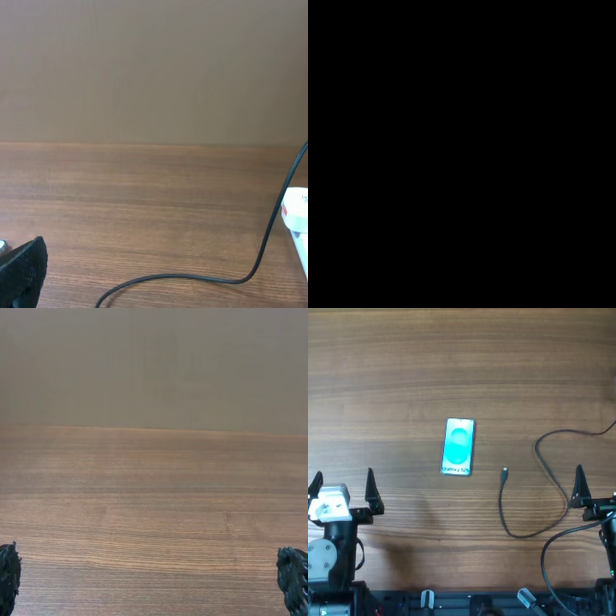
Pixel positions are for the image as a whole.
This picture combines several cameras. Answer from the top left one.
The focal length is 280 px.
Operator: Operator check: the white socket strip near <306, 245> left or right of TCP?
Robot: right
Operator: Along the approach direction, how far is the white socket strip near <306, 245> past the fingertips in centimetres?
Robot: 17.6
